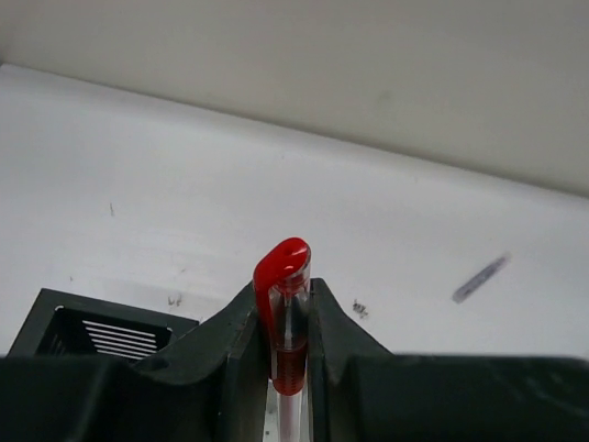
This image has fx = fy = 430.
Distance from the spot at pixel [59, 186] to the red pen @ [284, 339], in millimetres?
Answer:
454 mm
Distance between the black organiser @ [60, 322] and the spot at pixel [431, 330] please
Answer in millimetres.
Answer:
368 mm
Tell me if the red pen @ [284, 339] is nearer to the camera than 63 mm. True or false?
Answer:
false
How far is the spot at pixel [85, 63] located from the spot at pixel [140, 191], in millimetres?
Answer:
196 mm
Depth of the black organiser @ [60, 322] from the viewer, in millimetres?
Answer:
292 mm
